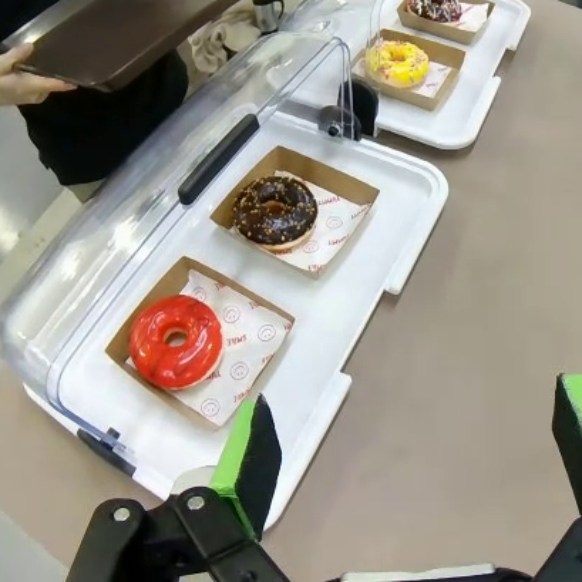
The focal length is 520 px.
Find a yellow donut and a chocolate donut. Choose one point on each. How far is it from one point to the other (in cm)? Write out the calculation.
Yellow donut: pixel (397, 60), depth ≈ 80.2 cm
Chocolate donut: pixel (273, 209), depth ≈ 57.7 cm
Offset in the image plane ≈ 30.9 cm
Depth offset = 80.2 − 57.7 = 22.5 cm
Straight-line distance = √(offset in the image plane² + depth offset²) = √(30.9² + 22.5²) = 38.2 cm
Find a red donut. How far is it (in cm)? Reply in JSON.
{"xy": [175, 339], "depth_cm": 47.4}
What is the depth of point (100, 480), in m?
0.444
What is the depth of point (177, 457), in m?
0.404
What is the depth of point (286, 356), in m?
0.495
